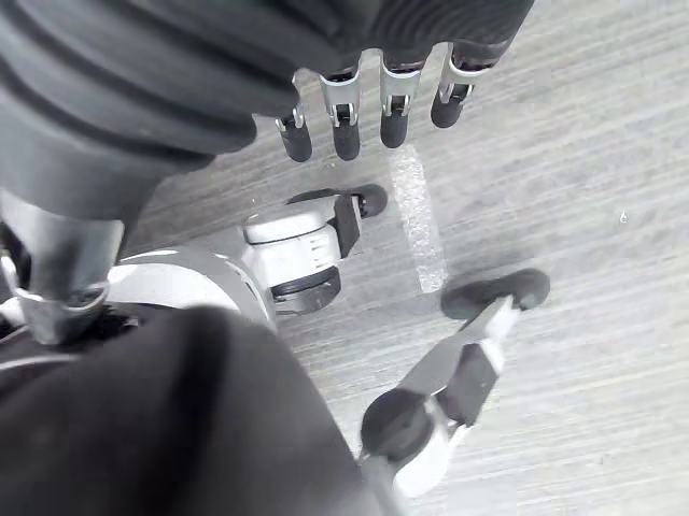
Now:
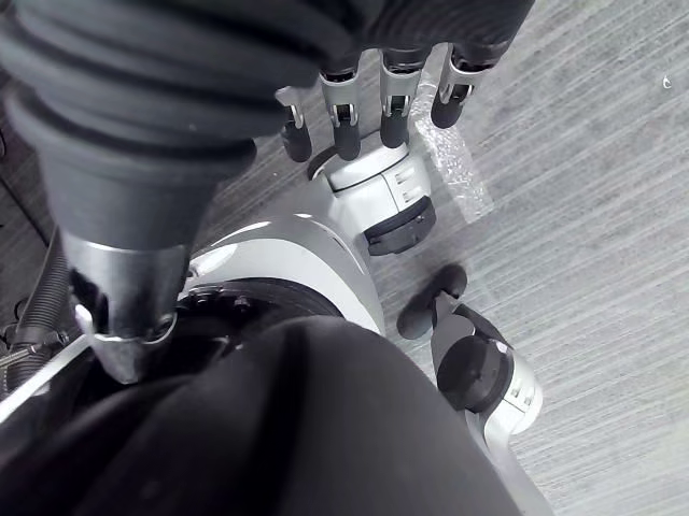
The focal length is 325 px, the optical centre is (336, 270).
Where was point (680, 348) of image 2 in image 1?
[587, 453]
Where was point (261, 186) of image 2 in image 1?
[238, 208]
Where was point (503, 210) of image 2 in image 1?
[456, 289]
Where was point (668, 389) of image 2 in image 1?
[568, 488]
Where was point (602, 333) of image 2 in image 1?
[520, 423]
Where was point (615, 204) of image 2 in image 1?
[555, 310]
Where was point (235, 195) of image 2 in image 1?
[211, 209]
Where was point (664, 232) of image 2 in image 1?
[593, 346]
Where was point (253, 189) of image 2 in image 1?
[230, 209]
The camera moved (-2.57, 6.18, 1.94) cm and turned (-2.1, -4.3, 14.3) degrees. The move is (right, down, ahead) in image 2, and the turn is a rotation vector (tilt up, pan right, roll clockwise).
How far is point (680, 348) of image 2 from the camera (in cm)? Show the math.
Same point in image 1: (587, 453)
Lens distortion: too large to triangulate
Estimated depth: about 66.2 cm
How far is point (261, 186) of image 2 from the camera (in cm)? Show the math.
Same point in image 1: (238, 208)
Lens distortion: small
Without the rotation = (238, 208) rotated by (2.1, 4.3, -14.3) degrees = (250, 220)
Disparity in y = 220 - 186 = 34 px
Pixels from centre = 220 - 270 = -50 px
Depth = (focal length * move down - pixels from centre * move ahead) / disparity = (325 * 6.18 - (-50) * 1.94) / 34 = (2008.5 - (-97)) / 34 = 2105.5 / 34 = 61.9 cm
